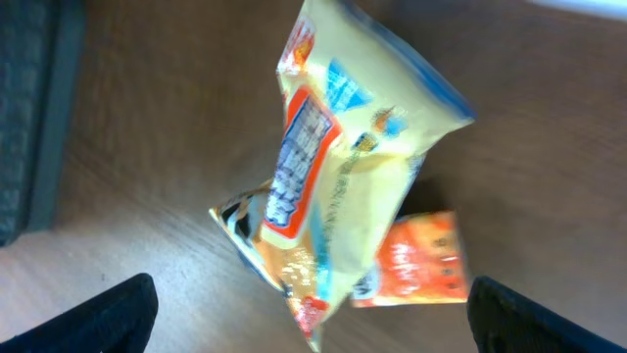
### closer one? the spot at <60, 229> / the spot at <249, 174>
spot at <249, 174>

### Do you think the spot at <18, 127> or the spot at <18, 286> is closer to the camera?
spot at <18, 127>

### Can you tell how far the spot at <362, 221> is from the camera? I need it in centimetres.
20.0

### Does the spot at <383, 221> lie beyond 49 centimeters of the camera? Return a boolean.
false

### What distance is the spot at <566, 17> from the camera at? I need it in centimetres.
18.1

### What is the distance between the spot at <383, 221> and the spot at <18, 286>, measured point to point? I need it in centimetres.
59.1

